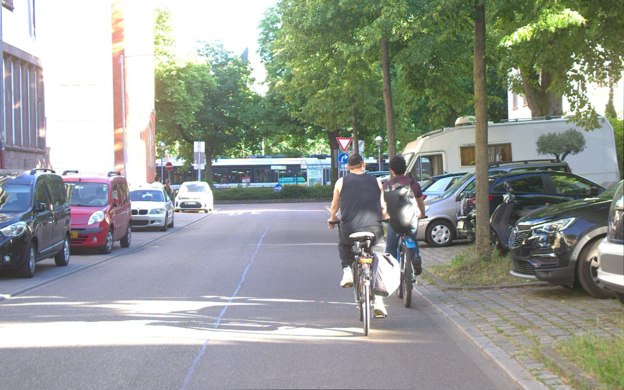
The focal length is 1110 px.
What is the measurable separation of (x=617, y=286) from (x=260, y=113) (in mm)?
62291

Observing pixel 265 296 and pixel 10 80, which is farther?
pixel 10 80

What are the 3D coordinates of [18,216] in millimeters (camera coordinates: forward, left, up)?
(18232, 4767, -414)

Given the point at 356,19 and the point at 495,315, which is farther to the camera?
the point at 356,19

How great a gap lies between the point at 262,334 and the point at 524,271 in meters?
3.86

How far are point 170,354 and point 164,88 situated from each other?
53.3 metres

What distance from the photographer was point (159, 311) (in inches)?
500

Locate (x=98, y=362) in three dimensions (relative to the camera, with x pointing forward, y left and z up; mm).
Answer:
(9225, 1753, -1411)

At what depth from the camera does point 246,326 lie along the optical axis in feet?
37.2

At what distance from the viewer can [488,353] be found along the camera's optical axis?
9.58m

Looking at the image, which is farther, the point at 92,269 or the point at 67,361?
the point at 92,269

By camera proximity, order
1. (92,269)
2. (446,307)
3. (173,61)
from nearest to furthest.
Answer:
1. (446,307)
2. (92,269)
3. (173,61)

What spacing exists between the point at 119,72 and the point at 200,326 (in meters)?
42.9

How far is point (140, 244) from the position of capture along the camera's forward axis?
1116 inches

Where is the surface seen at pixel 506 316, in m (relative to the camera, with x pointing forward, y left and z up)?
(11.65, -2.05, -1.30)

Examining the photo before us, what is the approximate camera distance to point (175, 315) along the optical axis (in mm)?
12262

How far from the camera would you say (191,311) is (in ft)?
41.2

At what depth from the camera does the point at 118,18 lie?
52.8 meters

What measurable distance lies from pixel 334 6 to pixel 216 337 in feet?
60.2

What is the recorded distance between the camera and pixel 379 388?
8.02 metres

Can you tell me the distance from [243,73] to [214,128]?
415cm

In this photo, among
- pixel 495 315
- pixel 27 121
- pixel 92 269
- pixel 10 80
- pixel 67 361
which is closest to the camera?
pixel 67 361

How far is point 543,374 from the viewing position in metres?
8.45
